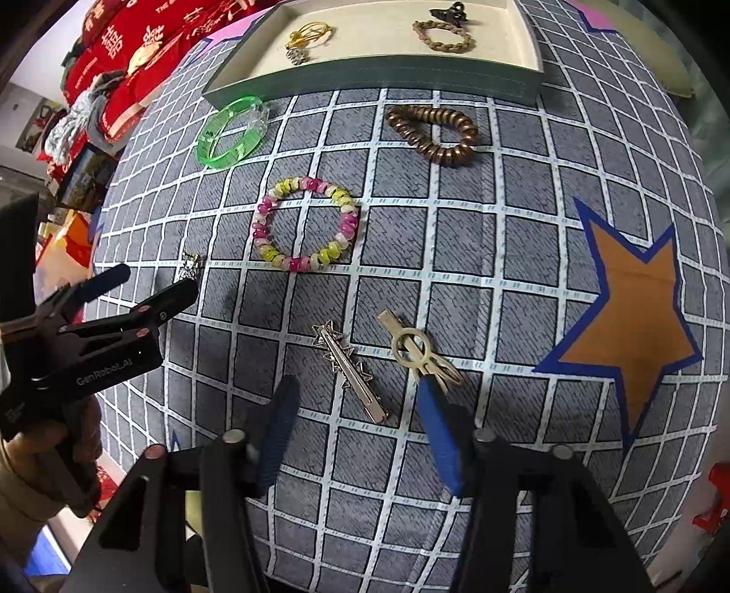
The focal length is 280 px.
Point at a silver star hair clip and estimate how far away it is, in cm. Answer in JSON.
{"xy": [349, 372], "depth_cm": 14.8}
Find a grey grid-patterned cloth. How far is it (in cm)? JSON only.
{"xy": [479, 256], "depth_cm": 13.6}
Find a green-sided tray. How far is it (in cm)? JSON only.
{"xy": [365, 80], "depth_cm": 15.6}
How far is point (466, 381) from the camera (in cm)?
13.4
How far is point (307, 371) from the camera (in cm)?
15.9
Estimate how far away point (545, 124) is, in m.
0.127
